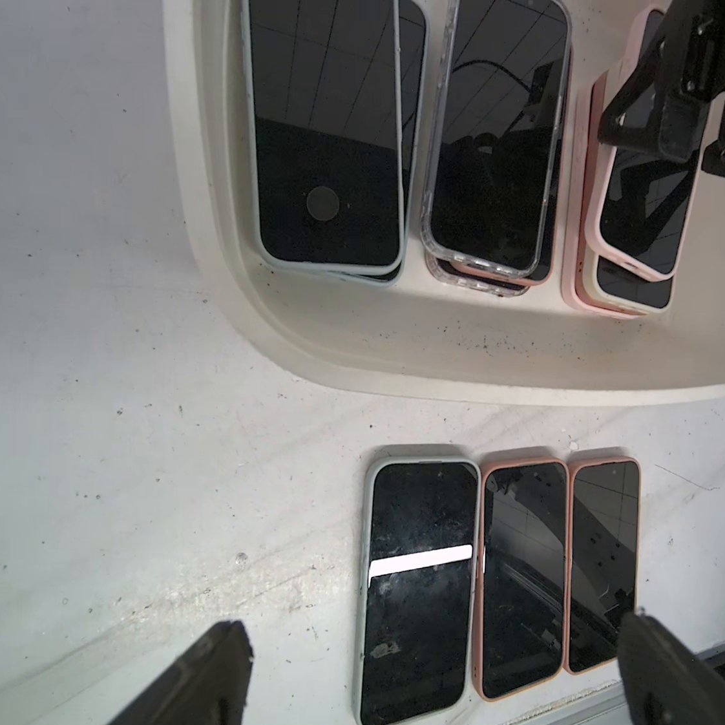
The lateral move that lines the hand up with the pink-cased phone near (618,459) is 0.16 m right.
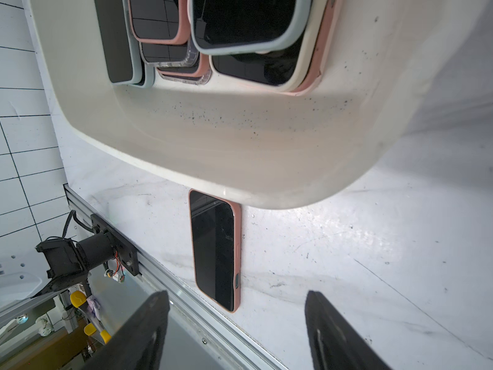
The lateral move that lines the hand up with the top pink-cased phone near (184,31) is 0.04 m left.
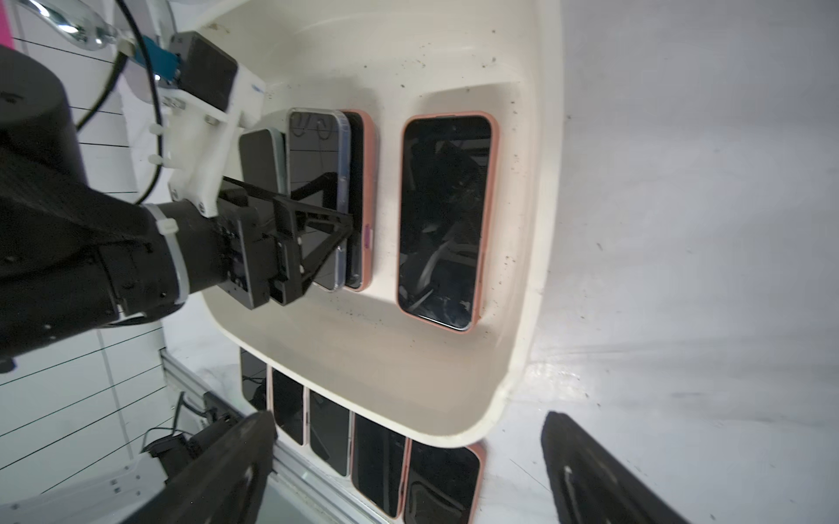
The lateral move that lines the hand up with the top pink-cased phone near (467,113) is 0.04 m right.
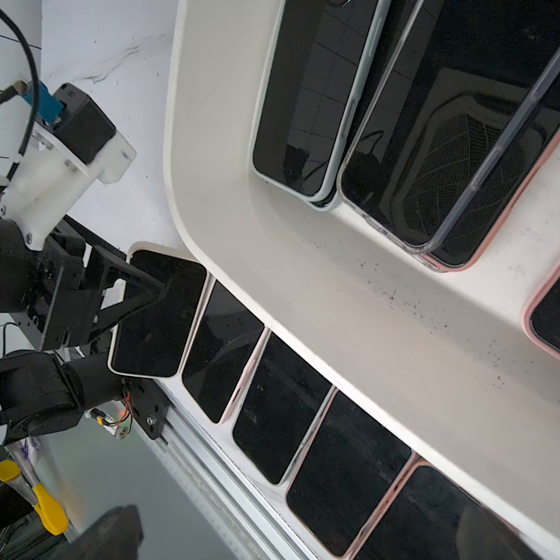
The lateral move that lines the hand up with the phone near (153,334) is 0.17 m left.
